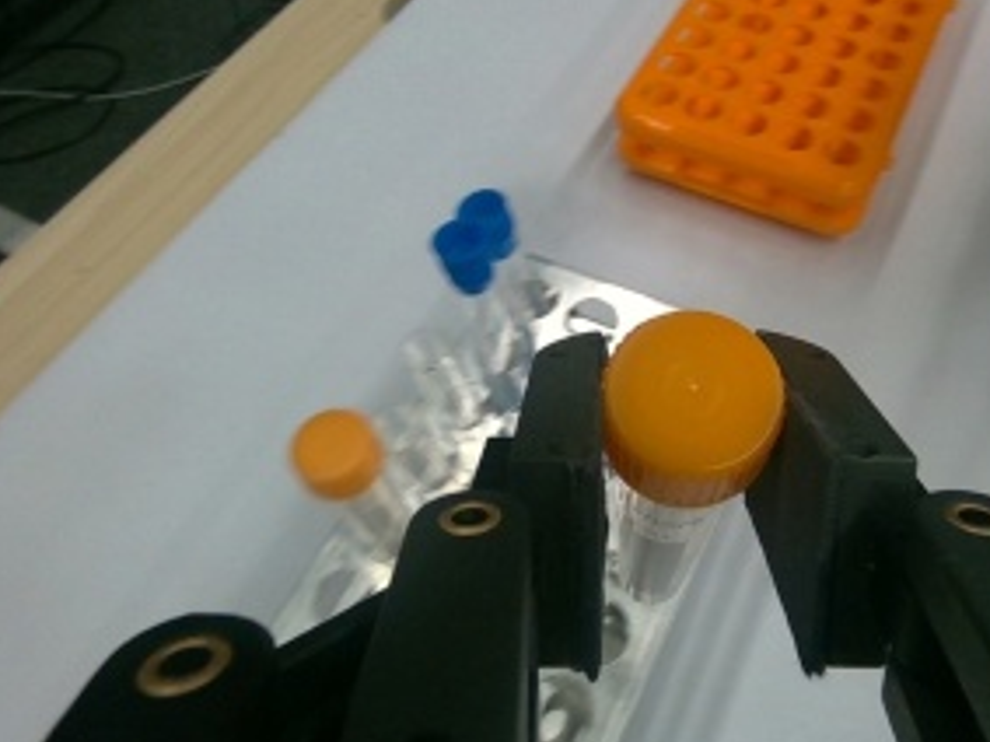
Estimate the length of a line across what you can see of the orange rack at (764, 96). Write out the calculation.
Physical size ≈ 12.2 cm
Edge pixels: (688, 1), (913, 91)
Size in pixels = √((913 − 688)² + (91 − 1)²) = 242 px
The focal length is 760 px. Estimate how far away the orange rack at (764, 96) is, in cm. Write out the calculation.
Depth = focal length × physical size ÷ size in pixels = 760 × 12.2 ÷ 242 = 38.3 cm
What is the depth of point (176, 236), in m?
0.388
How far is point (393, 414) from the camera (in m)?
0.331
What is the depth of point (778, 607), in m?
0.285
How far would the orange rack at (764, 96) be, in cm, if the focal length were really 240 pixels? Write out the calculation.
Depth = focal length × physical size ÷ size in pixels = 240 × 12.2 ÷ 242 = 12.1 cm
